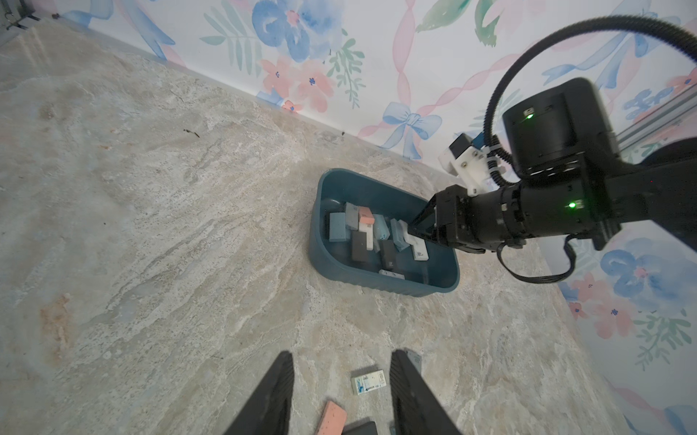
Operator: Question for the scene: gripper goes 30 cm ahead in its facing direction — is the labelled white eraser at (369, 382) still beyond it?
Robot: No.
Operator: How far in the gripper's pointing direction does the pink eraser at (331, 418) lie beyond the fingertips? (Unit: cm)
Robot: 8.3 cm along the approach axis.
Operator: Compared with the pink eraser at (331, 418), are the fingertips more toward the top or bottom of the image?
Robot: The fingertips are closer to the top edge than the pink eraser at (331, 418).
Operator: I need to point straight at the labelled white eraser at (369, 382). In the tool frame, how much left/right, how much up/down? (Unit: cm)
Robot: It's 3.1 cm to the right and 21.0 cm down.
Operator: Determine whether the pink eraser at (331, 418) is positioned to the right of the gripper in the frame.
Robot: No.
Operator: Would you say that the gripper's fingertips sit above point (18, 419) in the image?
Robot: Yes.
